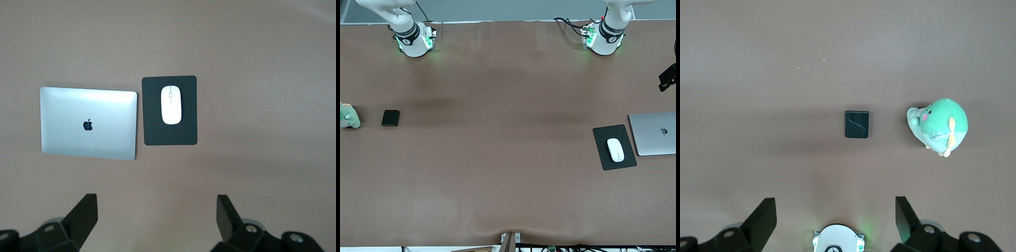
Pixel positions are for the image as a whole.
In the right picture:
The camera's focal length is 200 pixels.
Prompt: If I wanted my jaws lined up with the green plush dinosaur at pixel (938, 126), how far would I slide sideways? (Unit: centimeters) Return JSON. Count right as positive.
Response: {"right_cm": 20.8}

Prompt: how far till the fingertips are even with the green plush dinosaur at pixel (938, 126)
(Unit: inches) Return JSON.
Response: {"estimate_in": 11.0}

